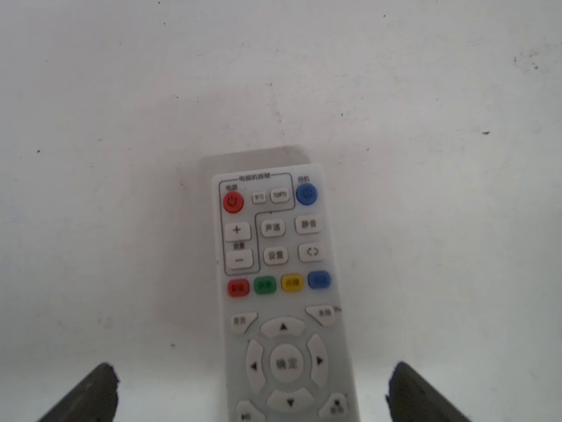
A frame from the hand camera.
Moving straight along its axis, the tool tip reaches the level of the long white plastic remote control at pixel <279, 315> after 2.5 cm.
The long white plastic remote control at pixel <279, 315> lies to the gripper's right.
